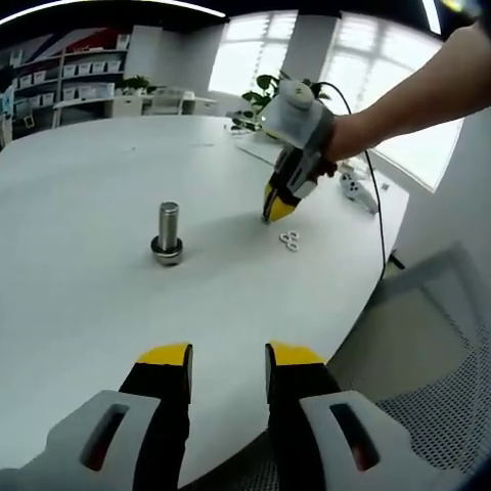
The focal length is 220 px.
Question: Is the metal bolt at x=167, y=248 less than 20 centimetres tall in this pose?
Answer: Yes.

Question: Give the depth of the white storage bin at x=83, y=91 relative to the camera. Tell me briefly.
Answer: Depth: 305.6 centimetres.

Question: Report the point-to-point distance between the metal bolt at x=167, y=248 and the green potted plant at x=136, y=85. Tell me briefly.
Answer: Roughly 353.6 centimetres in a straight line.

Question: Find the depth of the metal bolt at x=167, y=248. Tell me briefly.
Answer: Approximately 22.6 centimetres.

